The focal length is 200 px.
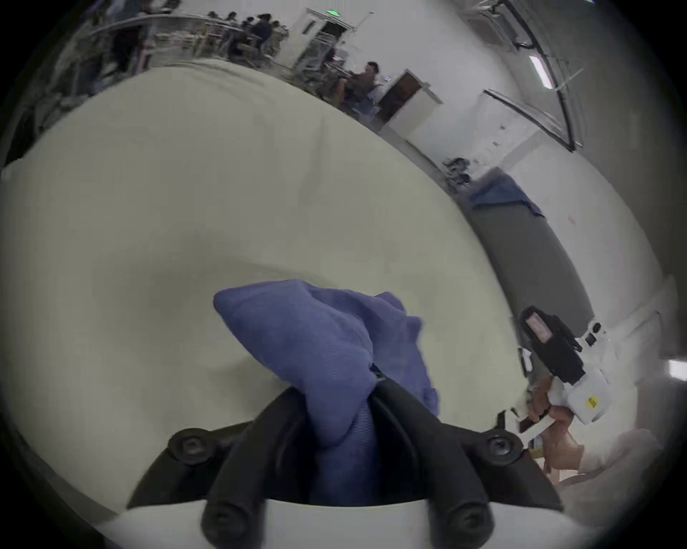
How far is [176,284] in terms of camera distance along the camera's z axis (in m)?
0.165

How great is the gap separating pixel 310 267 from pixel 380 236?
0.691ft

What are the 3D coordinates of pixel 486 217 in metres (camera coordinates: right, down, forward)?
(1.030, -0.417, 1.204)

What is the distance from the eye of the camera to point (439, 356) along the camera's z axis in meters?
0.358

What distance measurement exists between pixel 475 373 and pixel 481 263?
2.609 ft

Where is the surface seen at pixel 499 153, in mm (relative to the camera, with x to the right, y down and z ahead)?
(5805, -4552, 5239)

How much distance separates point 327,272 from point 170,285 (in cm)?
20.6

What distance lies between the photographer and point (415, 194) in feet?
2.617

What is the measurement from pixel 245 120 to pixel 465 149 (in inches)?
355.53

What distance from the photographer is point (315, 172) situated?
41.1 centimetres

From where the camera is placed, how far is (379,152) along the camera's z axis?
83.4 cm

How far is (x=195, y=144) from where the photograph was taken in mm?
249

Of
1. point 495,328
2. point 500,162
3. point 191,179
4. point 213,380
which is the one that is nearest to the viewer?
point 213,380

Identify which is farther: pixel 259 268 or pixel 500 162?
pixel 500 162

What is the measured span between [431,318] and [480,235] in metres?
1.209

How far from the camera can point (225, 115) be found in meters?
0.330

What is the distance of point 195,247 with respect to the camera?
0.636 feet

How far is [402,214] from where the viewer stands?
57.2 centimetres

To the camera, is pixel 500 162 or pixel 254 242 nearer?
pixel 254 242

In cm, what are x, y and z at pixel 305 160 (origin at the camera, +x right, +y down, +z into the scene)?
(-8.8, -25.9, 41.0)

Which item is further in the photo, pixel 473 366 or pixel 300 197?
pixel 473 366

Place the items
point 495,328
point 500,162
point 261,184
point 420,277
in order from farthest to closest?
point 500,162, point 495,328, point 420,277, point 261,184

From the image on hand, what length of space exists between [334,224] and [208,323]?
0.262 meters
